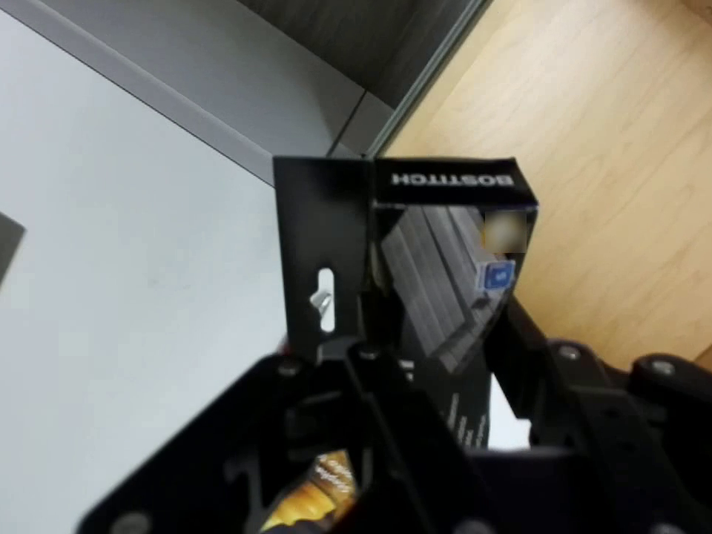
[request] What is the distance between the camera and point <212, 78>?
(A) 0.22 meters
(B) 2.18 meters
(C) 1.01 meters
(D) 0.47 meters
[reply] (D)
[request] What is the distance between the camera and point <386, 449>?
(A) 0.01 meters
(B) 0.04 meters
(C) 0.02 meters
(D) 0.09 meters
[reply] (D)
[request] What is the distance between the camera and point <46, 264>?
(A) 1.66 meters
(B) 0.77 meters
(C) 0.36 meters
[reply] (C)
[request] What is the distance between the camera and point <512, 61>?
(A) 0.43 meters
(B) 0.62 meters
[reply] (A)
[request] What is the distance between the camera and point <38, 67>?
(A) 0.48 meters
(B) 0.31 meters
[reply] (B)
